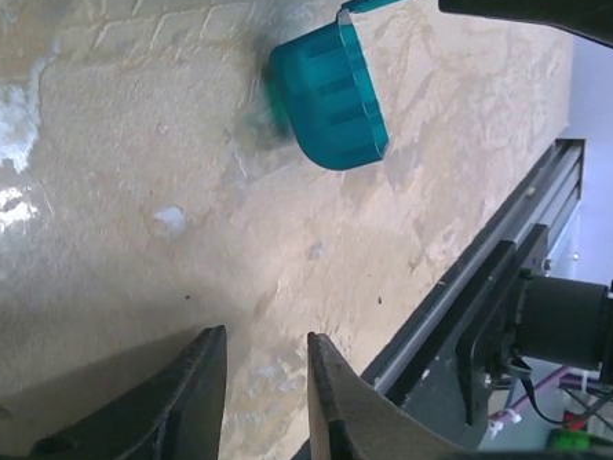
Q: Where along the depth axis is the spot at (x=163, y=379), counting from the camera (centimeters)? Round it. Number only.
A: 10
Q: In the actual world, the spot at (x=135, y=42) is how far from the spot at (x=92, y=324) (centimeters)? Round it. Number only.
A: 6
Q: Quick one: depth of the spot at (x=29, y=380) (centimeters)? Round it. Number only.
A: 11
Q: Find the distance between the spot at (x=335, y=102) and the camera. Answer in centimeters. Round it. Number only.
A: 15
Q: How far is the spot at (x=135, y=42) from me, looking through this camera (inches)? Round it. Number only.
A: 5
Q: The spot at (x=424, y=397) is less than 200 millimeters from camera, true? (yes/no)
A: no
